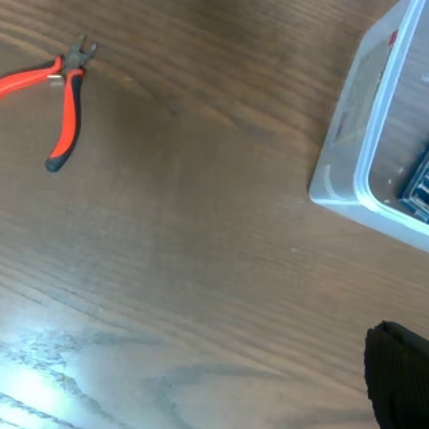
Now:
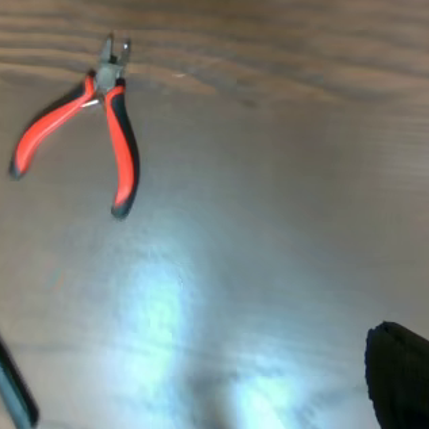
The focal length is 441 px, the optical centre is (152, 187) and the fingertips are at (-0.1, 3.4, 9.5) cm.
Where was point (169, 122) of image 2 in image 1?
[112, 111]
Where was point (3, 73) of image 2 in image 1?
out of view
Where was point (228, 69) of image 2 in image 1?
[163, 85]
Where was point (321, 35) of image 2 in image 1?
[231, 81]
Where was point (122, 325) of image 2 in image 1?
[24, 271]
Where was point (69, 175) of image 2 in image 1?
[18, 128]
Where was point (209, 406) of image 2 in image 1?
[82, 367]
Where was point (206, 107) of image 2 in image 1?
[142, 108]
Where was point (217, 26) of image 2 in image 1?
[162, 53]
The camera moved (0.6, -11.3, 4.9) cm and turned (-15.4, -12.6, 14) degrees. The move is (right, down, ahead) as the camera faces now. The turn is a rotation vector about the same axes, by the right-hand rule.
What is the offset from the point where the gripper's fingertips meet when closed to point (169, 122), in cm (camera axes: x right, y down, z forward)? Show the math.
Match in image 1: (112, 111)
Lens distortion: small
Without the rotation = (112, 111) rotated by (15.4, 12.6, -14) degrees = (176, -18)
Disparity in y = -18 − 122 = -140 px
Pixels from centre = -18 − 187 = -205 px
Depth = (focal length × move down − pixels from centre × move ahead) ÷ disparity = (441 × (-11.3) − (-205) × 4.9) ÷ (-140) = (-4983.3 − (-1004.5)) ÷ (-140) = -3978.8 ÷ (-140) = 28.4 cm
Right of the camera = (x − centre x) × depth ÷ focal length = (169 − 152) × 28.4 ÷ 441 = 1.1 cm
Down from the camera = (y − centre y) × depth ÷ focal length = (122 − 187) × 28.4 ÷ 441 = -4.2 cm
Offset = (right, down, depth) − fingertips = (1.1, -4.2, 28.4) − (-0.1, 3.4, 9.5) = (1.2, -7.6, 18.9) cm
Is that point where the fingertips would close? no
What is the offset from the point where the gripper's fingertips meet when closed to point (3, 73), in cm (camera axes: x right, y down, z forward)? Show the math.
Match in image 1: out of view, so can't triangulate
Estimated depth ≈ 28.5 cm
Right of the camera = (x − centre x) × depth ÷ focal length = (3 − 152) × 28.5 ÷ 441 = -9.6 cm
Down from the camera = (y − centre y) × depth ÷ focal length = (73 − 187) × 28.5 ÷ 441 = -7.4 cm
Offset = (right, down, depth) − fingertips = (-9.6, -7.4, 28.5) − (-0.1, 3.4, 9.5) = (-9.5, -10.8, 19.0) cm
Is that point where the fingertips would close? no
